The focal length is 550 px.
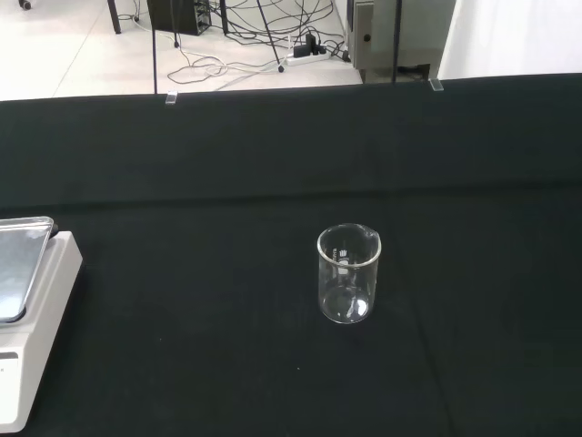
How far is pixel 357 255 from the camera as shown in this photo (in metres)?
0.620

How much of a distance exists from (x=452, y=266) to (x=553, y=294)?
0.117 m

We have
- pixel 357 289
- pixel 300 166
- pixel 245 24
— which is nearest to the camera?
pixel 357 289

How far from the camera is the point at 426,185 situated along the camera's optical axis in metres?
0.822

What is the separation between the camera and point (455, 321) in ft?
2.068

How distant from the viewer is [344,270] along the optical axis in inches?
22.69

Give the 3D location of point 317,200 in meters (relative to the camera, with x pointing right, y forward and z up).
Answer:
(0.035, 0.796, 0.027)

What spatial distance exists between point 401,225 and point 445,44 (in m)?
1.662

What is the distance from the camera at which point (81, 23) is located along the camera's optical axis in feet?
10.130

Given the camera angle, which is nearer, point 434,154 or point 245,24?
point 434,154

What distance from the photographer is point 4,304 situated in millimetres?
571

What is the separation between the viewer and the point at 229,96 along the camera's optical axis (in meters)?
1.028

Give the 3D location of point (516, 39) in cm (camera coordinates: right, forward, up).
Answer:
(62.2, 157.0, 50.4)

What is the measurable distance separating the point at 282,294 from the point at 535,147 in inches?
19.91

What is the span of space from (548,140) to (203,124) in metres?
0.572

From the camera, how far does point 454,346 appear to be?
0.605 meters

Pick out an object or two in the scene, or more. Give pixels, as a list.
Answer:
- beaker [347, 274]

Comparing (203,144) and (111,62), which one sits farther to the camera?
(111,62)
